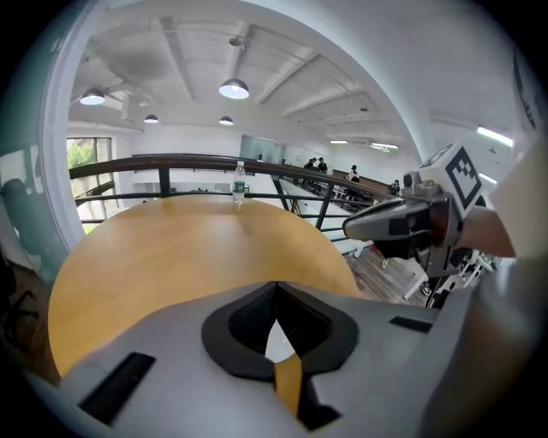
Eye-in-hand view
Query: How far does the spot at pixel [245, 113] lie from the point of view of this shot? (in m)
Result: 4.479
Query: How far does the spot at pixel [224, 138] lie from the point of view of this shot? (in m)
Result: 4.734
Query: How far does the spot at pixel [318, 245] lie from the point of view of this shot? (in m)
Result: 0.479
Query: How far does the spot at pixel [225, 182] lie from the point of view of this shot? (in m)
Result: 5.415
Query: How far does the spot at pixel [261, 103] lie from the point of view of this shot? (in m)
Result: 4.439
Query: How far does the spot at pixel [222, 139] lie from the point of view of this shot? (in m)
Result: 4.706
